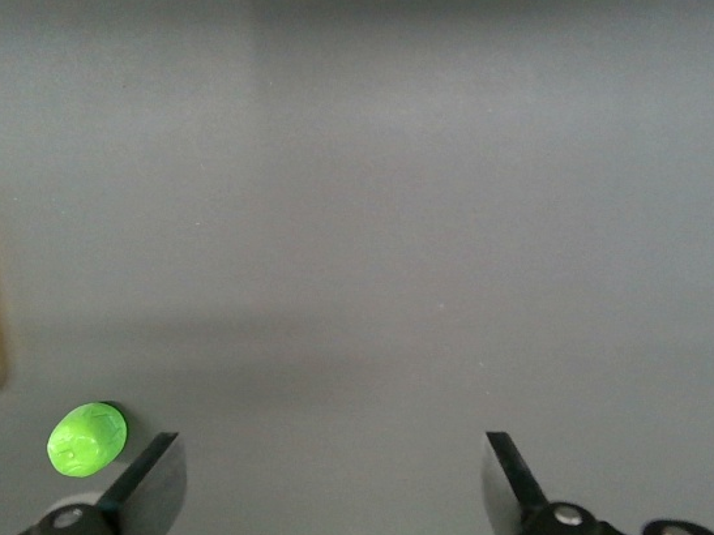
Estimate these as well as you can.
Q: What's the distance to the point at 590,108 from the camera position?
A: 54.1 cm
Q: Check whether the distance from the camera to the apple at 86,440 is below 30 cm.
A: no
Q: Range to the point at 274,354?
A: 59.7 cm
